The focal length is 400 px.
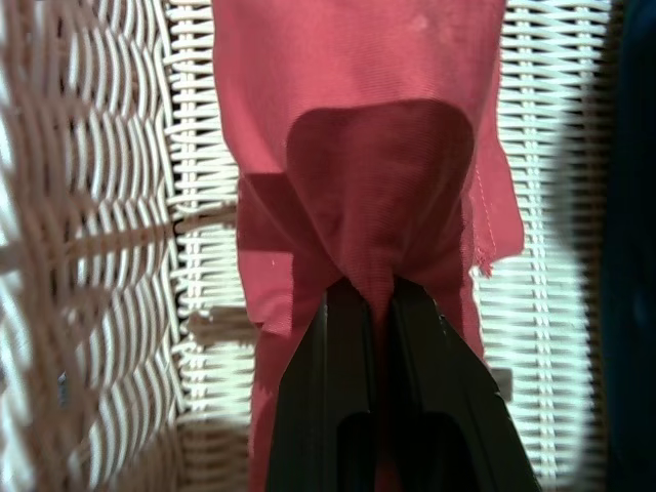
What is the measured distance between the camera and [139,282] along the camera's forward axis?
0.132 meters

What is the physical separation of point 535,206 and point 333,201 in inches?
3.64

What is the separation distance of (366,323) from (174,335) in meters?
0.085

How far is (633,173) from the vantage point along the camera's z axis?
0.456 ft

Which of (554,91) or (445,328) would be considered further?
(554,91)

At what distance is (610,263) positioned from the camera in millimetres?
147

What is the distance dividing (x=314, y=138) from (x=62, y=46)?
0.233 feet

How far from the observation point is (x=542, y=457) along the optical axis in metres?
0.156

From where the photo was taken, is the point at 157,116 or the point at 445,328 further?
the point at 157,116

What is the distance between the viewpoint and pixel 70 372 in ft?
0.345

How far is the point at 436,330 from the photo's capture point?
0.085 m

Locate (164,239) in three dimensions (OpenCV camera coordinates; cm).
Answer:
(-5.9, -0.5, 14.3)

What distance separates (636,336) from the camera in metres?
0.138

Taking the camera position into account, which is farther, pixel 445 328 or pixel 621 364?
pixel 621 364

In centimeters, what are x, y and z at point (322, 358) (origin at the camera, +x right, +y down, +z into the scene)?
(-0.1, 2.1, 8.0)

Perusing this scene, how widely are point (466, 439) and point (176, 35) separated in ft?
0.516

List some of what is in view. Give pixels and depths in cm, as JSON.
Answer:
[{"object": "coral-red garment", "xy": [359, 154], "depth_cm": 10.5}]

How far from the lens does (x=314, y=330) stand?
3.48 inches
